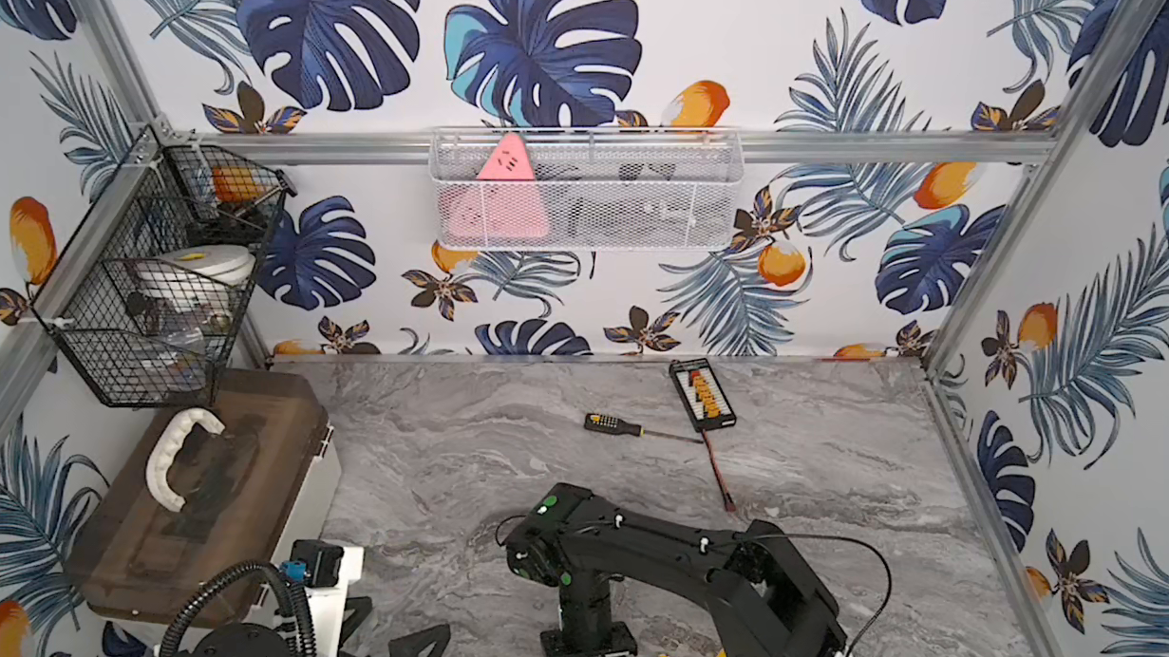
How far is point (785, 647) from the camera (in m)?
0.571
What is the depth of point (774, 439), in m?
1.133
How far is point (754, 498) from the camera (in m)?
1.056
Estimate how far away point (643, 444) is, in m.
1.124
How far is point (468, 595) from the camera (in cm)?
95.6
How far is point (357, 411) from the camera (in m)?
1.164
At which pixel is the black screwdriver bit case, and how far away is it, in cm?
(708, 405), 114.8 cm
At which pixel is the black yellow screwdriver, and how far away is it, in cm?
(593, 420), 111.7 cm
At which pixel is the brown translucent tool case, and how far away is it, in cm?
(213, 484), 84.1 cm
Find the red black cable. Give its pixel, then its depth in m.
(710, 447), 1.111 m
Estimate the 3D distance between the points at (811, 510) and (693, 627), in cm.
26.7
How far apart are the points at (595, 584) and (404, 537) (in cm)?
36.1
